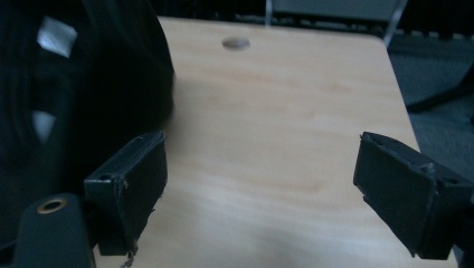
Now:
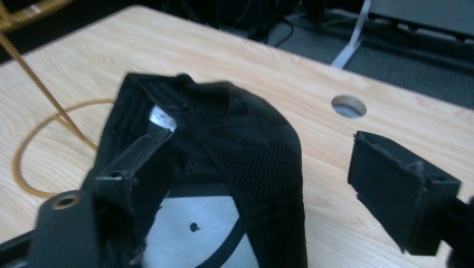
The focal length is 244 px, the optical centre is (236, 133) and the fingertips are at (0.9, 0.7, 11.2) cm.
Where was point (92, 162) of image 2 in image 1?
out of view
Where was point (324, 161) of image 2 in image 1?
[217, 78]
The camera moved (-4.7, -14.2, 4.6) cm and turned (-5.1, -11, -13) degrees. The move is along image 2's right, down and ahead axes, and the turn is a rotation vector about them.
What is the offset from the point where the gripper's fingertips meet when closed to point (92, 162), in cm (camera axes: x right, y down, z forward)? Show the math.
Same point in image 1: out of view, so can't triangulate
Depth by eye ≈ 29.4 cm
Right of the camera ≈ -17.6 cm
Down from the camera ≈ 3.5 cm
Offset = (right, down, depth) - fingertips = (-17.6, 3.5, 29.4) - (0.9, 0.7, 11.2) = (-18.5, 2.8, 18.2) cm
Between the fingers? no
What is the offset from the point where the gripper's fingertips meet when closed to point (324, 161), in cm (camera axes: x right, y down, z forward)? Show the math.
Same point in image 1: (217, 78)
Lens distortion: small
Corrected for the turn = (217, 78) rotated by (5.1, 11, 13) degrees = (280, 57)
Parallax in y = 57 - 161 = -104 px
Pixels from centre = 57 - 133 = -76 px
Depth = (focal length × move down - pixels from centre × move ahead) / parallax = (244 × (-14.2) - (-76) × 4.6) / (-104) = (-3464.8 - (-349.6)) / (-104) = -3115.2 / (-104) = 30.0 cm
Right of the camera = (x - centre x) × depth / focal length = (324 - 236) × 30.0 / 244 = 10.8 cm
Down from the camera = (y - centre y) × depth / focal length = (161 - 133) × 30.0 / 244 = 3.4 cm
Offset = (right, down, depth) - fingertips = (10.8, 3.4, 30.0) - (0.9, 0.7, 11.2) = (9.9, 2.7, 18.8) cm
Between the fingers? no
